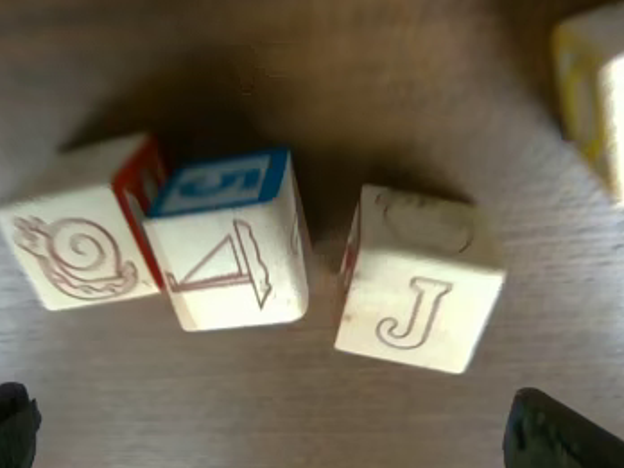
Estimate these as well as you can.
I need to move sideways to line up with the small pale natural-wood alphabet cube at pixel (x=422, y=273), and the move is 3 centimetres to the right.
